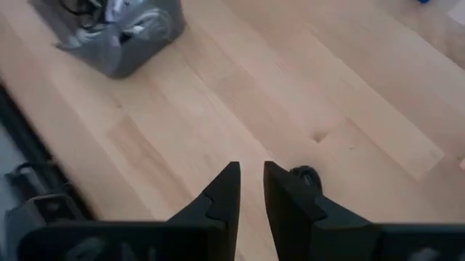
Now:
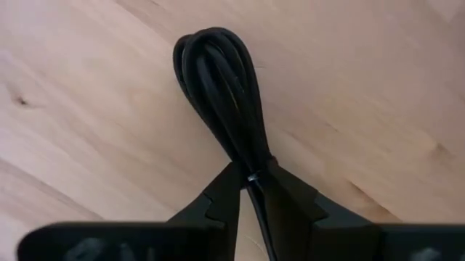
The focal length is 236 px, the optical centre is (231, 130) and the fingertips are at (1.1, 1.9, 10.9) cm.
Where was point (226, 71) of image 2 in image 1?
[309, 179]
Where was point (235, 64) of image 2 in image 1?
[312, 177]
